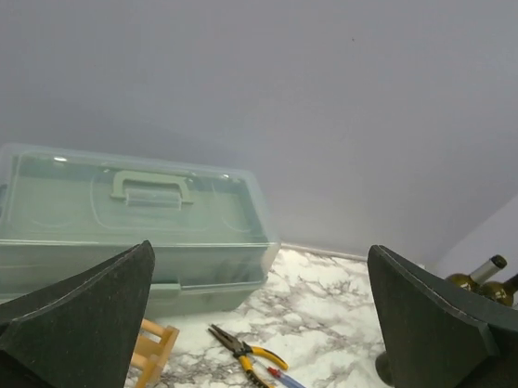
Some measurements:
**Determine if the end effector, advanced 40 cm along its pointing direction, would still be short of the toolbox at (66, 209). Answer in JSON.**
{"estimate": false}

